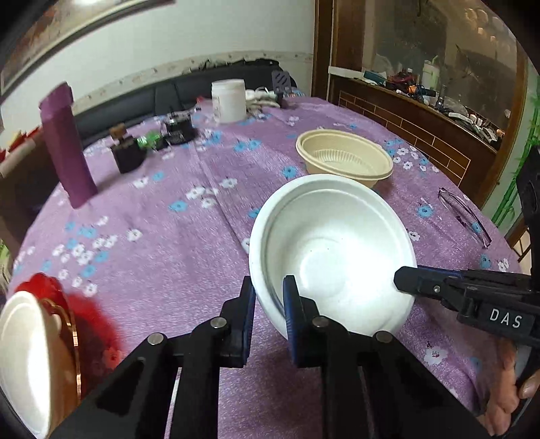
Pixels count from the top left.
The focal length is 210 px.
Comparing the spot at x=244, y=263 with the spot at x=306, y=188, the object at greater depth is the spot at x=244, y=263.
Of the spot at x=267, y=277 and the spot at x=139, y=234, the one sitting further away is the spot at x=139, y=234.
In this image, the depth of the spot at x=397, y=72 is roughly 31.7 inches.
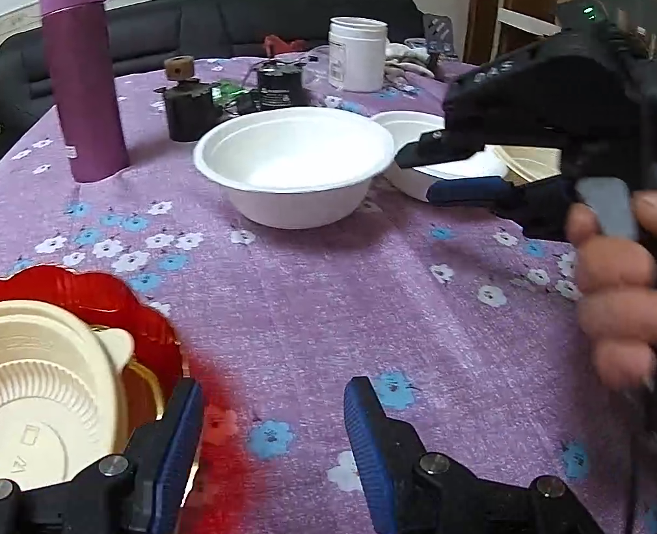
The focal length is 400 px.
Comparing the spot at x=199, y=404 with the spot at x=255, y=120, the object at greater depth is the spot at x=255, y=120.
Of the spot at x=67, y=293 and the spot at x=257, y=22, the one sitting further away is the spot at x=257, y=22.
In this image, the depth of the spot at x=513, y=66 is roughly 5.3 inches.
